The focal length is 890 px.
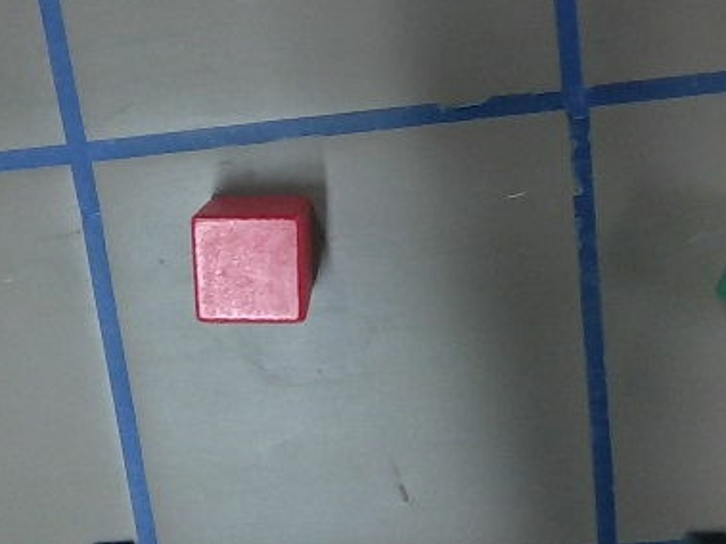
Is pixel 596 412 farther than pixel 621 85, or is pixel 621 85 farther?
pixel 596 412

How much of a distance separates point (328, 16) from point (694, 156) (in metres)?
0.184

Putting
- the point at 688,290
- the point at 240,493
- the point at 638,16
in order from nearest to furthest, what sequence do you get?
1. the point at 638,16
2. the point at 688,290
3. the point at 240,493

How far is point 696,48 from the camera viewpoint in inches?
16.16

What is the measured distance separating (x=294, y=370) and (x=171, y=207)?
103 mm

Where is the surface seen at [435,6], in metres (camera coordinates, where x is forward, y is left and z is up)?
(0.407, -0.034, 0.122)

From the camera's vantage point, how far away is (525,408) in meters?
0.456

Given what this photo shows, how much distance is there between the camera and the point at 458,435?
0.460 metres

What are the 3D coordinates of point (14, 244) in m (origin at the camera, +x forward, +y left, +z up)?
(0.437, 0.173, 0.014)

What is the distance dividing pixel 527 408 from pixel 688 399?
0.262 ft

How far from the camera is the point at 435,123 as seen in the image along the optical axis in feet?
1.378

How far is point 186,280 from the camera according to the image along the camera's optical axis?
1.447ft

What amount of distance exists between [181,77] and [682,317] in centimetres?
27.0

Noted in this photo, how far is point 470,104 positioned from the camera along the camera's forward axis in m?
0.418

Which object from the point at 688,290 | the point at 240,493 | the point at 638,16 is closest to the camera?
the point at 638,16

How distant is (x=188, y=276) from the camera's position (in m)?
0.440

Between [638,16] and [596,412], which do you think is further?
[596,412]

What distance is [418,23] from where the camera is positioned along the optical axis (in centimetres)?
40.9

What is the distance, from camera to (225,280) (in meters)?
0.386

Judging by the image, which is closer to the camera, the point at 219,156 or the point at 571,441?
the point at 219,156

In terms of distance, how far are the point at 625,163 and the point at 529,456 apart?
156 millimetres

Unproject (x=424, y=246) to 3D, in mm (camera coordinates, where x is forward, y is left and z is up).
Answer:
(435, -30, 13)

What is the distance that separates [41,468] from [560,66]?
1.091 ft
